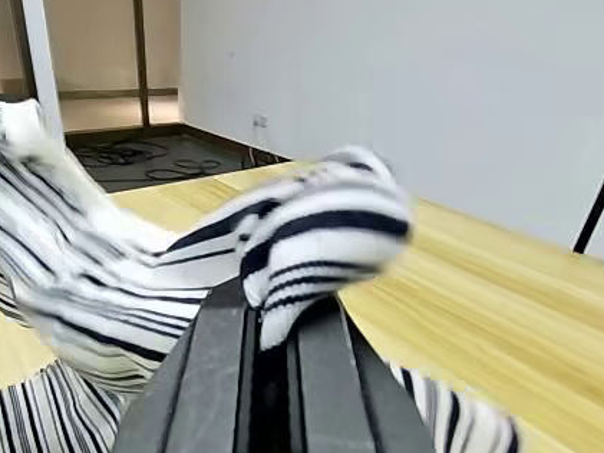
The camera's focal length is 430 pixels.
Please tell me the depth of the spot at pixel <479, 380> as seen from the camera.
0.430 m

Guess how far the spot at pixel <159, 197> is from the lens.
0.767 m

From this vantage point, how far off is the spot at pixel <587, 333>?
0.534 m

